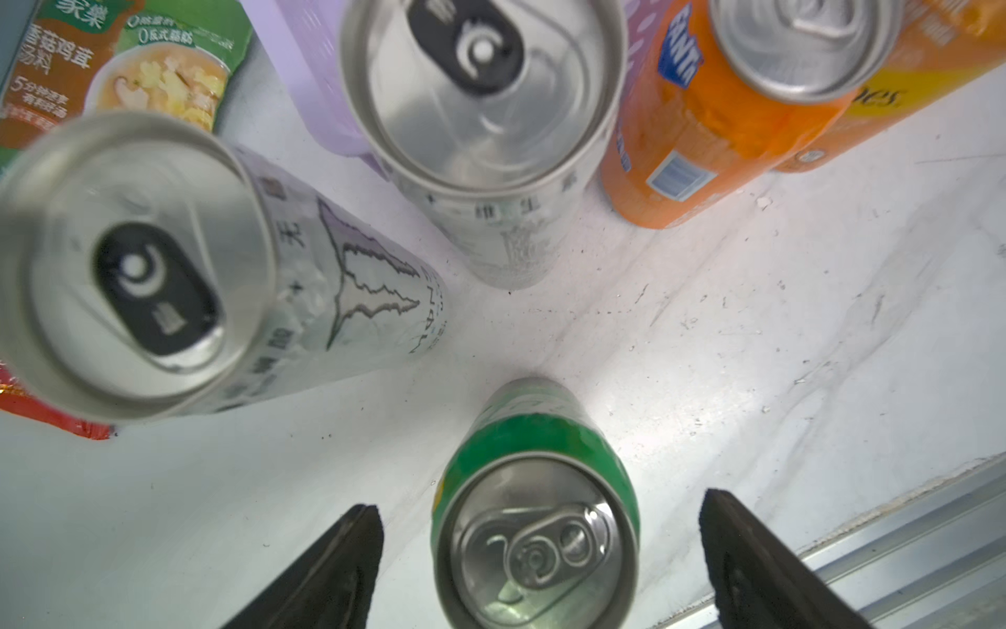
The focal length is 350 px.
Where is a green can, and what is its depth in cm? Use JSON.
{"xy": [536, 509], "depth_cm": 9.6}
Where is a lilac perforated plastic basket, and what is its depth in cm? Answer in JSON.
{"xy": [295, 24], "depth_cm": 12.8}
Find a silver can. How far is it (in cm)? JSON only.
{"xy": [483, 86], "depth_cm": 6.6}
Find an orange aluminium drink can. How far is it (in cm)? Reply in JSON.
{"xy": [752, 75], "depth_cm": 9.5}
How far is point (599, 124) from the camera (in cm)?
6.7
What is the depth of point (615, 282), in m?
0.21
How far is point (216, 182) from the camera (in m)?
0.07
